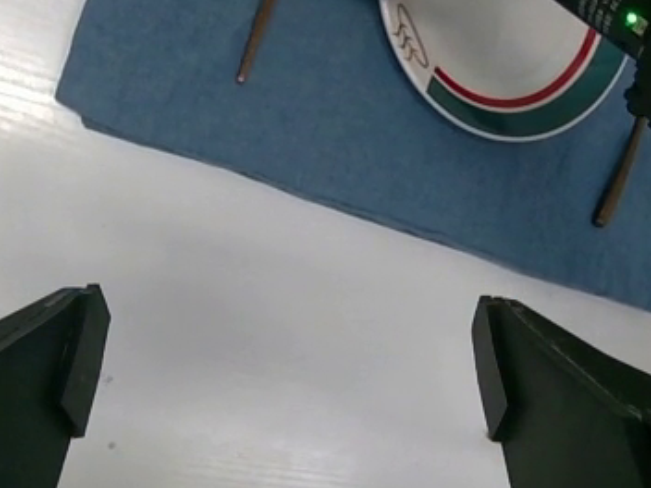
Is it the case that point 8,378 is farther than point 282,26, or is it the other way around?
point 282,26

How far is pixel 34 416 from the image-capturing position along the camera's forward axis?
123mm

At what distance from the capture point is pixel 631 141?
20.50 inches

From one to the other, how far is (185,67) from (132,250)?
0.342ft

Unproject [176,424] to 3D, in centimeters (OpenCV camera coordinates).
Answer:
(-8.7, 10.5, 42.3)

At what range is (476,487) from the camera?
20.33 inches

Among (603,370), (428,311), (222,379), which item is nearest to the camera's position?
(603,370)

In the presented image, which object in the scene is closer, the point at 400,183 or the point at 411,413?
the point at 400,183

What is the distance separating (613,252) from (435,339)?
0.15 m

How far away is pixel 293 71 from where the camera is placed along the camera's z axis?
1.360ft

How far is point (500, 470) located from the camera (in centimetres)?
52.4

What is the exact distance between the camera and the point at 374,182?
44.1cm

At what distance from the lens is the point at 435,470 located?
0.50 metres

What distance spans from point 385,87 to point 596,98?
153 mm

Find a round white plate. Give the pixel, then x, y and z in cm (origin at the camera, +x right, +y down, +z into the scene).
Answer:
(518, 121), at (12.5, -8.0, 47.1)

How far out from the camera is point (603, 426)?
0.293 feet

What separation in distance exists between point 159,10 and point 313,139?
4.38 inches

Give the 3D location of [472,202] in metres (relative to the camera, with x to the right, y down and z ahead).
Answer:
(0.095, -0.027, 0.473)
